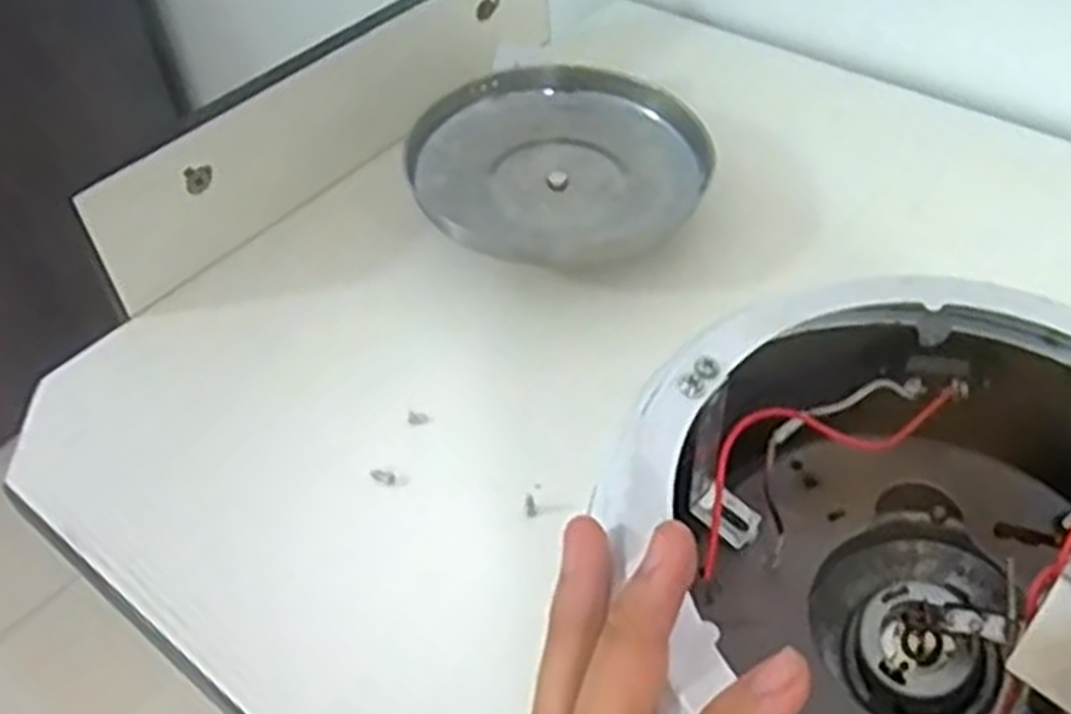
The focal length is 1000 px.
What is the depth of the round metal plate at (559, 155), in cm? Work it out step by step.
Edge pixels: (407, 139), (706, 190)
Actual span ≈ 19.4 cm
Span in the image = √((706 − 407)² + (190 − 139)²) = 303 px
Distance from the camera = focal length × actual span ÷ span in the image = 1000 × 19.4 ÷ 303 = 64.0 cm
